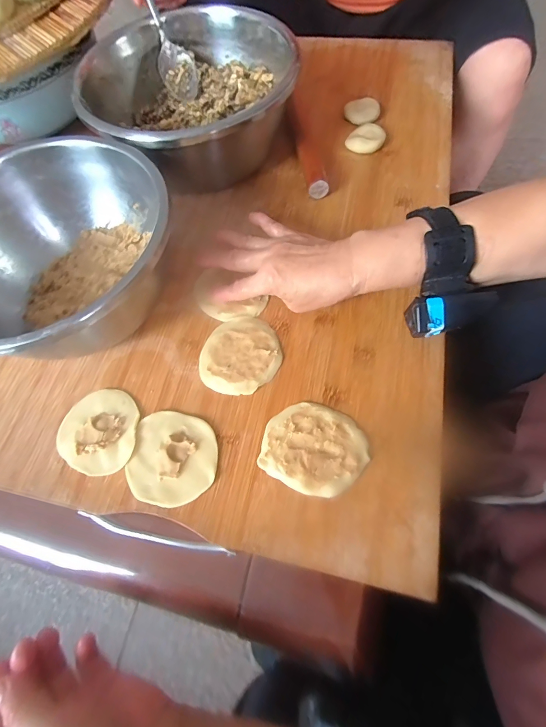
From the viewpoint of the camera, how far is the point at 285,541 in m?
0.280

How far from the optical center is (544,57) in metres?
1.222

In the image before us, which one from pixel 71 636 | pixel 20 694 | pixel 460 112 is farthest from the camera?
pixel 71 636

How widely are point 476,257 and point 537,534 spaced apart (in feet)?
0.668

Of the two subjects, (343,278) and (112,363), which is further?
(112,363)

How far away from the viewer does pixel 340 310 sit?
36.0cm

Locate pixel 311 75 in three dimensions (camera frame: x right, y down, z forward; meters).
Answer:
(0.058, -0.428, 0.530)

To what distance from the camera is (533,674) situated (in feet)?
0.656

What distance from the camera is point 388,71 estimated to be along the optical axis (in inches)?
20.28

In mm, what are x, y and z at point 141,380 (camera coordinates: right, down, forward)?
(-128, 17, 348)

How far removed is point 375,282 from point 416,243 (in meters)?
0.043

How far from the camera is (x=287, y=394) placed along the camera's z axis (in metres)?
0.330

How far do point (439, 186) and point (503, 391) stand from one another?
254 millimetres

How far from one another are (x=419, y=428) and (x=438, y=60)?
558mm

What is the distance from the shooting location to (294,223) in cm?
41.7

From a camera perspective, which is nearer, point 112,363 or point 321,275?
point 321,275

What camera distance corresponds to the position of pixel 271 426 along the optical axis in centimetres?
31.6

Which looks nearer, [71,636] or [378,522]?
[378,522]

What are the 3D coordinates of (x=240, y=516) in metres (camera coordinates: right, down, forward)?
(-0.027, 0.125, 0.290)

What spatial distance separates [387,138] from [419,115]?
0.065 metres

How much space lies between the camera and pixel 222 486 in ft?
0.983

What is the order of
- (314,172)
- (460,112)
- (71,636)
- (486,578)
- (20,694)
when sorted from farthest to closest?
(71,636) → (460,112) → (314,172) → (486,578) → (20,694)

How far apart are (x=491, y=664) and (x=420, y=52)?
28.93 inches
